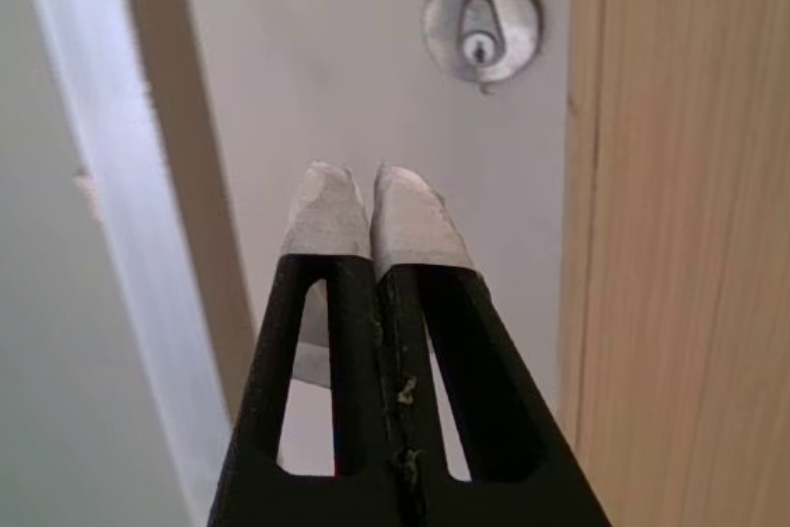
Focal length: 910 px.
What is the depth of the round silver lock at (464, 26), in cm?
35.3
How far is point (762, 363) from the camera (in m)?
0.248
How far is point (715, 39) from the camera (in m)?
0.209
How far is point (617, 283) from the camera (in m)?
0.254
